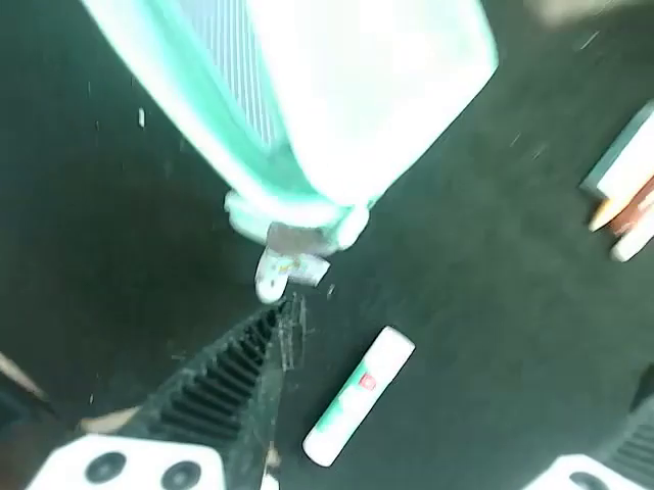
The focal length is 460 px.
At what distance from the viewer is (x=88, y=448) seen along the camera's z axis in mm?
77

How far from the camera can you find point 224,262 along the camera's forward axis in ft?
0.87

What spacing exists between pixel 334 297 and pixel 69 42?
0.20 m

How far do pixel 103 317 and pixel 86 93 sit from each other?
4.78 inches

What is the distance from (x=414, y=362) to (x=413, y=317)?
28 millimetres

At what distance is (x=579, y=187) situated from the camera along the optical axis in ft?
0.98

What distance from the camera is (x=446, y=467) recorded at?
0.978 ft

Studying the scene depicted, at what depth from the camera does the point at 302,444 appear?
0.28m

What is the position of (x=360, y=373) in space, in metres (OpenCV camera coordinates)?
(0.023, 0.080, 0.275)

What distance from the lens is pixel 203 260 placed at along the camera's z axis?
0.862 feet

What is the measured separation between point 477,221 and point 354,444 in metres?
0.16

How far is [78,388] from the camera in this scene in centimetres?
25.4

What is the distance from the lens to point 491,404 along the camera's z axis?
0.30m

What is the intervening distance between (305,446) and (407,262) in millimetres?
126

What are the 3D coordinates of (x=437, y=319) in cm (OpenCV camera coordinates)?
(7.3, 5.1, 29.2)

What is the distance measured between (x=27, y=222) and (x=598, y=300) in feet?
1.14

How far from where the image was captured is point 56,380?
253mm

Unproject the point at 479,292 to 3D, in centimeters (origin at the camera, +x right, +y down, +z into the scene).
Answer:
(10.1, 3.5, 29.6)
